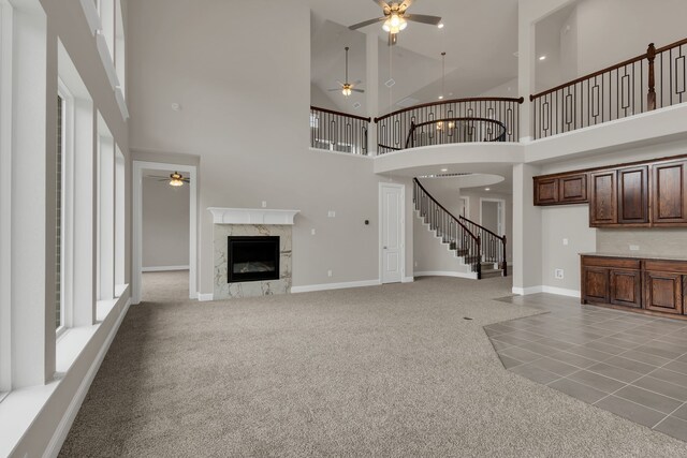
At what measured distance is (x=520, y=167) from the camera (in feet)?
23.8

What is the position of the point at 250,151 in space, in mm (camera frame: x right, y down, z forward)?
(-1849, -1539, 7035)

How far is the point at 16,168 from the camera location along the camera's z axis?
6.14ft

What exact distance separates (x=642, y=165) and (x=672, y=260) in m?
1.56

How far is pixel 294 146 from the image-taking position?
295 inches

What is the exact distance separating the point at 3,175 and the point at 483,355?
13.0 ft

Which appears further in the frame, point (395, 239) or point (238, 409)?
point (395, 239)

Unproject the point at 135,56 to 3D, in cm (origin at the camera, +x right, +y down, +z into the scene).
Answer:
(-358, -298, 609)

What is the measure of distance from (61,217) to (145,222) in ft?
31.5

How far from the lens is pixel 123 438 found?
84.2 inches

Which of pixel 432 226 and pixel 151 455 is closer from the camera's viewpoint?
pixel 151 455

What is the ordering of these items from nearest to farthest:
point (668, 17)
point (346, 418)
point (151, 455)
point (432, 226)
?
point (151, 455) < point (346, 418) < point (668, 17) < point (432, 226)

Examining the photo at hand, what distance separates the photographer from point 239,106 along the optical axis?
22.9ft

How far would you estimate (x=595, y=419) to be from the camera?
2363mm

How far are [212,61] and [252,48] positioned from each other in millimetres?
907

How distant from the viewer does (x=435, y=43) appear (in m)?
9.53

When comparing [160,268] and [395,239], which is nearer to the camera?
[395,239]

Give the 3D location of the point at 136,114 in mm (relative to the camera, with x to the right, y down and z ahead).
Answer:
(-3571, -1985, 6105)

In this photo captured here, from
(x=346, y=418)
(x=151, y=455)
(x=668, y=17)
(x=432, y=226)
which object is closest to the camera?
(x=151, y=455)

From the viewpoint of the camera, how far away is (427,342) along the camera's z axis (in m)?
4.00

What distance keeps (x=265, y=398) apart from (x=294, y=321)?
2376mm

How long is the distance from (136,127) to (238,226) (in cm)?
243

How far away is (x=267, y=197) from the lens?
7.20m
